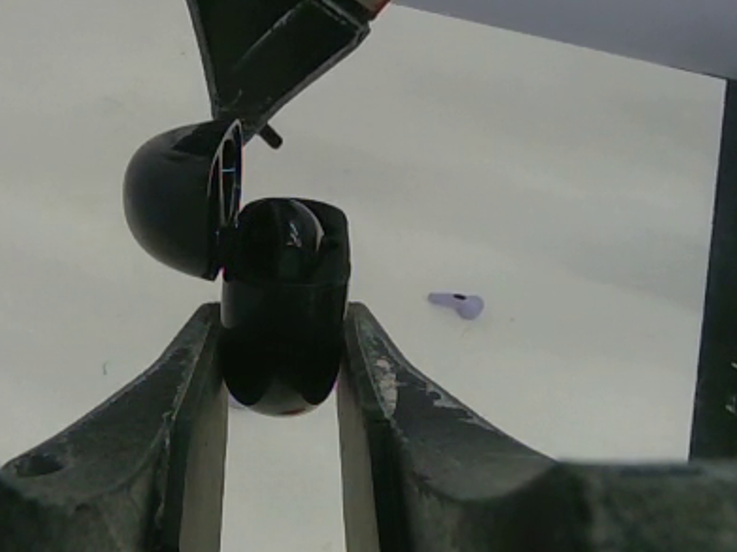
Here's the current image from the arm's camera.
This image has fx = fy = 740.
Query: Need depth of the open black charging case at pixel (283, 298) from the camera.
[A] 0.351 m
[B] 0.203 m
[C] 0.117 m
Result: [C] 0.117 m
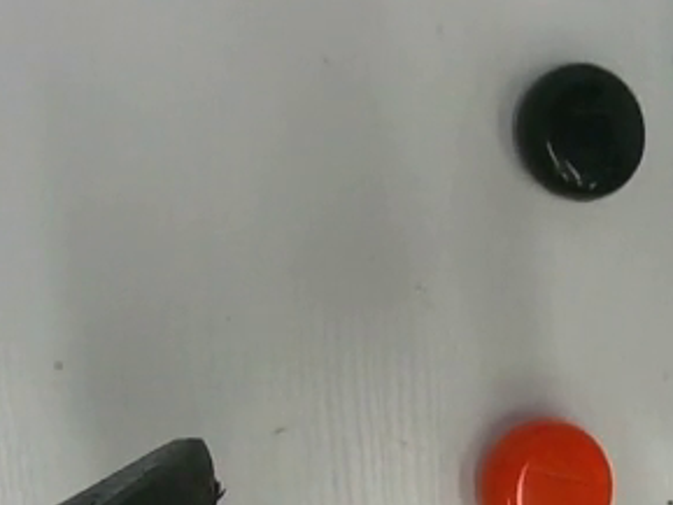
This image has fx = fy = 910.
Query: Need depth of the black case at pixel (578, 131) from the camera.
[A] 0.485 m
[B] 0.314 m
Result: [B] 0.314 m
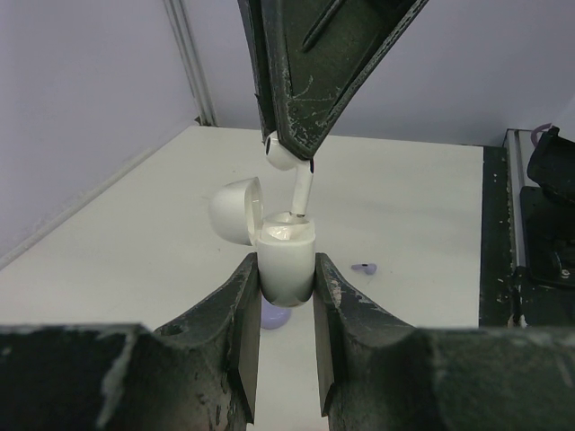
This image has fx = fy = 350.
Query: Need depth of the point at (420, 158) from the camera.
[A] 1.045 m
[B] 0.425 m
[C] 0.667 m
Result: [C] 0.667 m
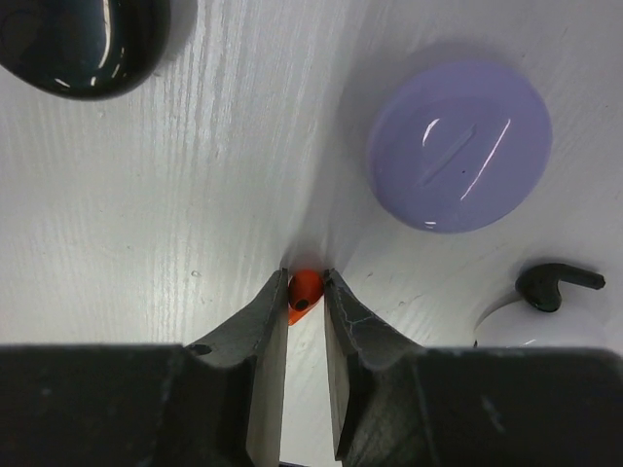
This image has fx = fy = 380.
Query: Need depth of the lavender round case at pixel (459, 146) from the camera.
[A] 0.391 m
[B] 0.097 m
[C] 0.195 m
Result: [B] 0.097 m
